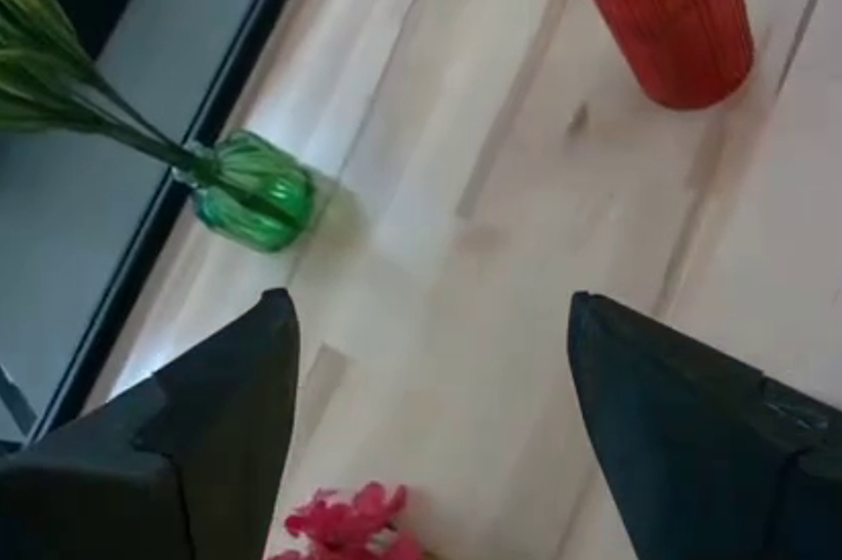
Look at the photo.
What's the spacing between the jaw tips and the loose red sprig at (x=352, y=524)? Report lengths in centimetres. approximately 23.2 cm
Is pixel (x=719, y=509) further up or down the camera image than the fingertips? down
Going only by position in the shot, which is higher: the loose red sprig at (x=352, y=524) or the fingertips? the fingertips
